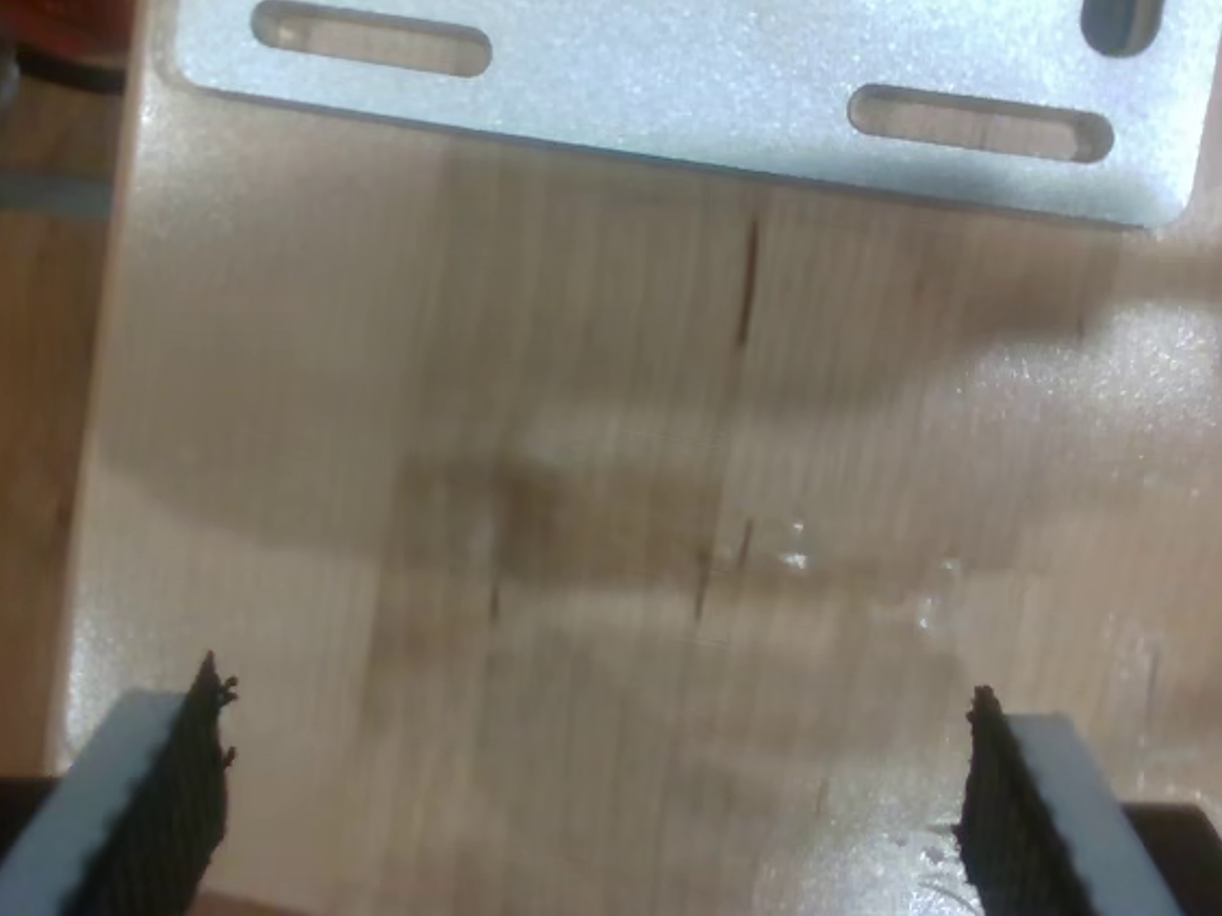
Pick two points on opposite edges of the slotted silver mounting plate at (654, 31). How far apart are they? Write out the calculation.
True size: about 12.8 cm
Edges: (176, 51), (1216, 51)
Size in pixels = 1216 - 176 = 1040 px
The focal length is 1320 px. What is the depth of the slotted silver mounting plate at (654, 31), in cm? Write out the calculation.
Distance = focal length * true size / size in pixels = 1320 * 12.8 / 1040 = 16.2 cm
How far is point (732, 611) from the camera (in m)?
0.17
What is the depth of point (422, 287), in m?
0.17
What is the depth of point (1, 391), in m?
0.87
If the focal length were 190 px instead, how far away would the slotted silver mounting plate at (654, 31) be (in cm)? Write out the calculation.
Distance = focal length * true size / size in pixels = 190 * 12.8 / 1040 = 2.3 cm
